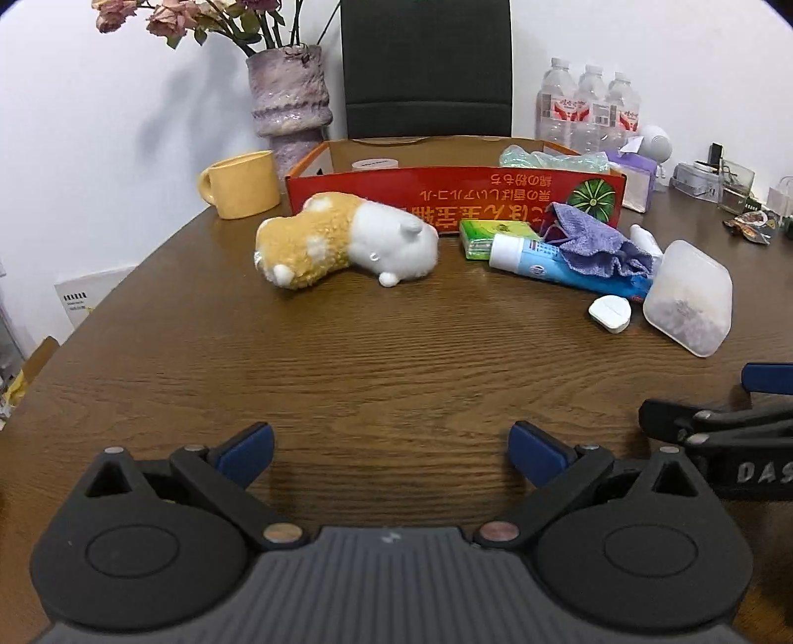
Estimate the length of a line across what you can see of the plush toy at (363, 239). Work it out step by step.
True size ≈ 13.4 cm
Edge pixels: (255, 242), (437, 237)
Size in the image = √((437 - 255)² + (242 - 237)²) = 182 px
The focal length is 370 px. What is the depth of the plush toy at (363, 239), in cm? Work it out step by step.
Depth = focal length × true size / size in the image = 370 × 13.4 / 182 = 27.2 cm
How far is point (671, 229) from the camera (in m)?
0.382
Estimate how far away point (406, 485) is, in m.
0.145
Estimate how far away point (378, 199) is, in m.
0.312
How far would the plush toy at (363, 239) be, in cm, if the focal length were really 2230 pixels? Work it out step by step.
Depth = focal length × true size / size in the image = 2230 × 13.4 / 182 = 164.2 cm
